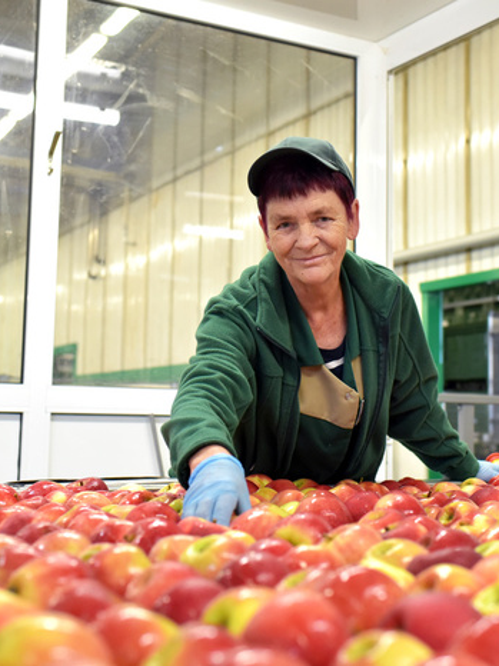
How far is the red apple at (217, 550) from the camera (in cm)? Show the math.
Edge pixels: (198, 571), (245, 532)
Real size ≈ 6.6 cm
Apparent size = √((245 - 198)² + (571 - 532)²) = 61 px
Focal length ≈ 840 px
Distance = focal length · real size / apparent size = 840 · 6.6 / 61 = 90.9 cm
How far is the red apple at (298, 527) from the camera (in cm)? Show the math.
Edge pixels: (272, 533), (331, 528)
Real size ≈ 7.4 cm
Apparent size = √((331 - 272)² + (533 - 528)²) = 59 px
Distance = focal length · real size / apparent size = 840 · 7.4 / 59 = 105.4 cm
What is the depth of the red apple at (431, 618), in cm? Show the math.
Edge pixels: (383, 622), (479, 615)
Real size ≈ 7.3 cm
Apparent size = √((479 - 383)² + (622 - 615)²) = 96 px
Distance = focal length · real size / apparent size = 840 · 7.3 / 96 = 63.9 cm
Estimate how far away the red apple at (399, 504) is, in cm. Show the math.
Edge pixels: (376, 503), (425, 514)
Real size ≈ 7.9 cm
Apparent size = √((425 - 376)² + (514 - 503)²) = 50 px
Distance = focal length · real size / apparent size = 840 · 7.9 / 50 = 132.7 cm
